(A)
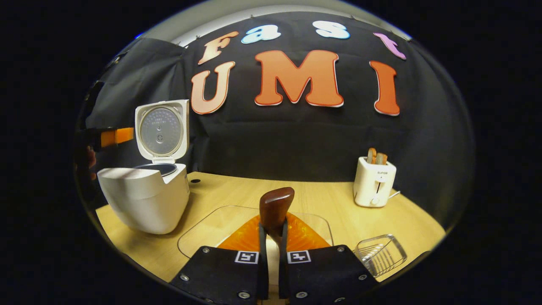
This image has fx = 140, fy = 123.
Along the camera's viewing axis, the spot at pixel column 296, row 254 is 6.3 cm out.
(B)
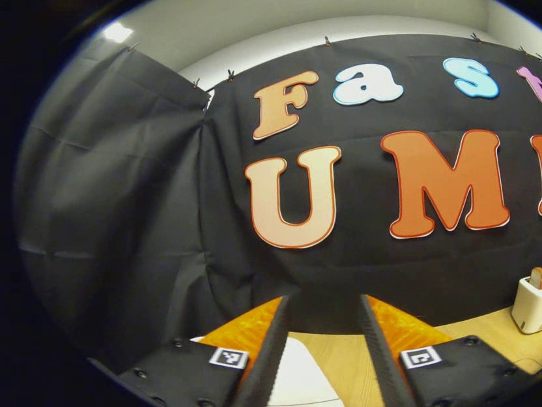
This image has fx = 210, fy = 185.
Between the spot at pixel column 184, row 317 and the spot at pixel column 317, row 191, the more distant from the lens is the spot at pixel column 184, row 317.
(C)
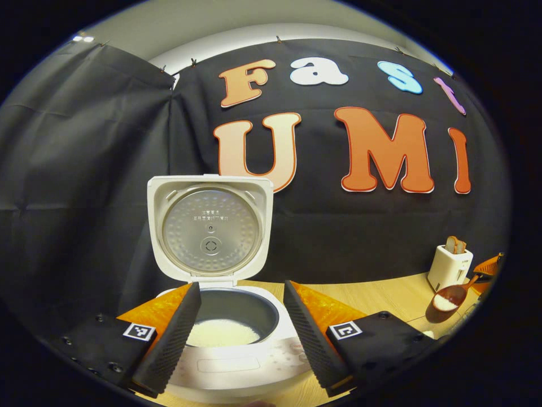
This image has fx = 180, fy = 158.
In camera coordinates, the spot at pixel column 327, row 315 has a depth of 8.9 cm.
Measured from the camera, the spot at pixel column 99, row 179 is 42.7 cm away.
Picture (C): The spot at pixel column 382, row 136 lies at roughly 46.8 cm from the camera.
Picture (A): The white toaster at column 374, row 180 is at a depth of 32.3 cm.
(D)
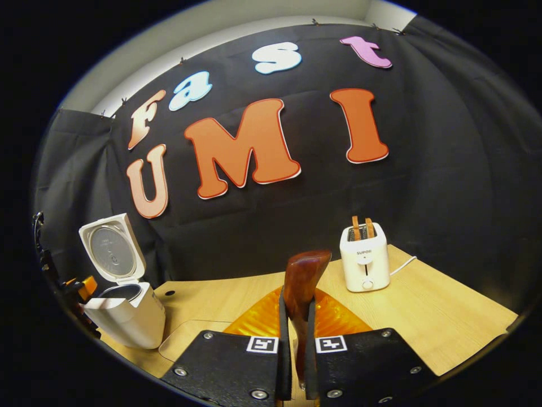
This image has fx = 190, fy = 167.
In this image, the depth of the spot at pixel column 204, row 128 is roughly 54.6 cm.
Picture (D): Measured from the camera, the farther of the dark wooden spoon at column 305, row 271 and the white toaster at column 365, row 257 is the white toaster.
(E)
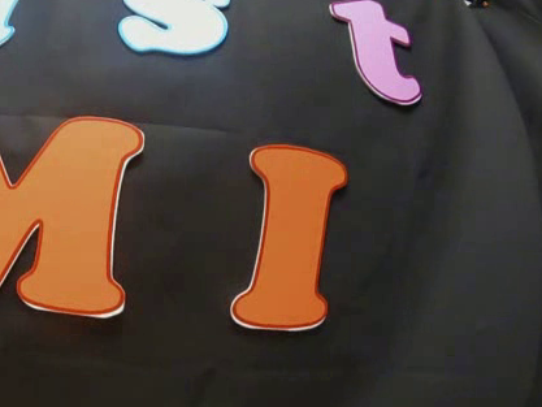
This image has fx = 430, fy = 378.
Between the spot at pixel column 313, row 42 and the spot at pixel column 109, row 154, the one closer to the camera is the spot at pixel column 109, row 154.
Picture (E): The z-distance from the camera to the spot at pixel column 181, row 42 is 63.2 cm.
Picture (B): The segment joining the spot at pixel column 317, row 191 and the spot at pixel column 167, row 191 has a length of 60.5 cm.
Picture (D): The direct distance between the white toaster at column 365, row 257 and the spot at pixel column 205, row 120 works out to 67.6 cm.
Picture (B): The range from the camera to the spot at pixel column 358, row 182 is 50.0 cm.
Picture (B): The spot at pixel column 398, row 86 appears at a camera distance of 45.6 cm.
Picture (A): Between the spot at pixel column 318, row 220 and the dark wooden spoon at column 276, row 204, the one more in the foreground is the dark wooden spoon at column 276, row 204.
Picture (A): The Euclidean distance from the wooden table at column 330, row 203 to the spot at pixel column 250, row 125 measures 47.0 cm.
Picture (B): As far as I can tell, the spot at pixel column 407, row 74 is 44.1 cm from the camera.
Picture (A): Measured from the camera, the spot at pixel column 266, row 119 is 53.8 cm away.
